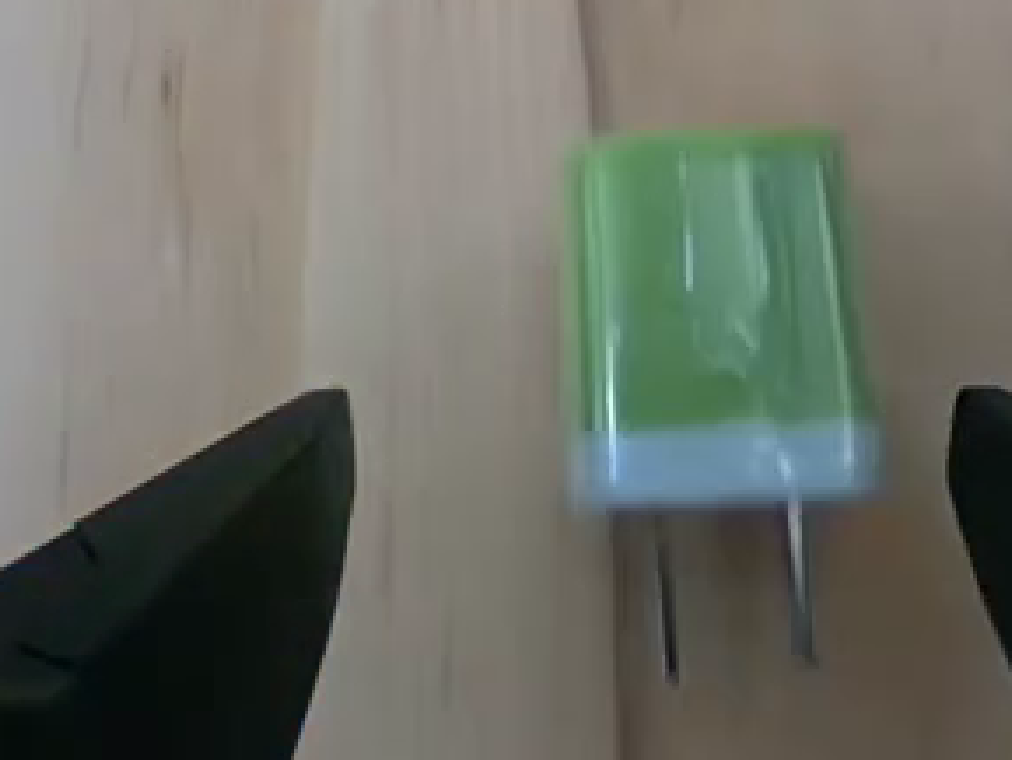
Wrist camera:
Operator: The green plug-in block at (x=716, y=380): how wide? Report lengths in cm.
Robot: I'd estimate 2.6 cm.
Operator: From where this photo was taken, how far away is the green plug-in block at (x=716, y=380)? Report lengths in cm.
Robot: Maybe 10.0 cm.
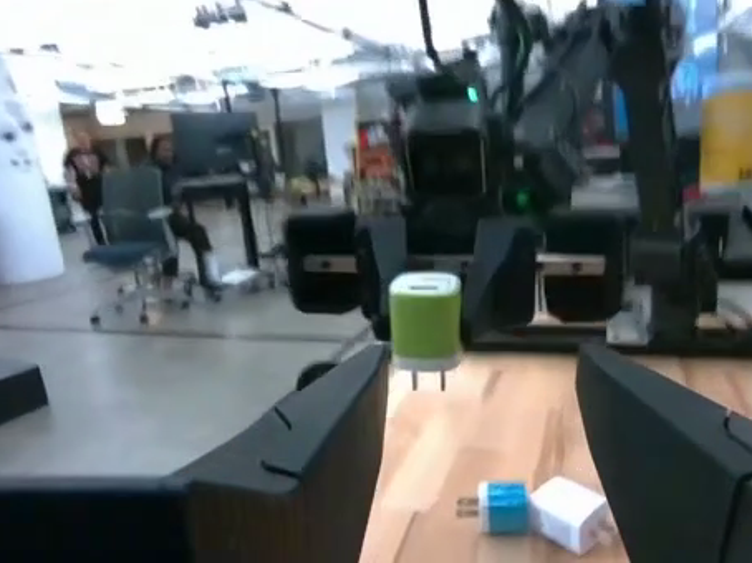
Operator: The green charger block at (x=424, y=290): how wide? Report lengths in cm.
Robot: I'd estimate 2.7 cm.
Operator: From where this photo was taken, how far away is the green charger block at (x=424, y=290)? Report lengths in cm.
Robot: Maybe 20.9 cm.
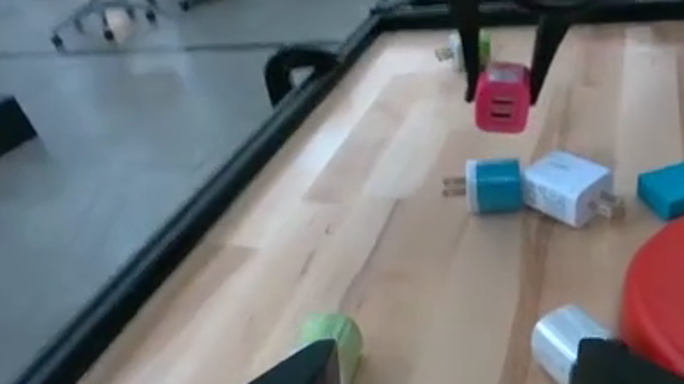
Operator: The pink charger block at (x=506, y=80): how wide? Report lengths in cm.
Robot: I'd estimate 3.3 cm.
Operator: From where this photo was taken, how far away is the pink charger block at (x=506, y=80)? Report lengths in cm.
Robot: Maybe 35.4 cm.
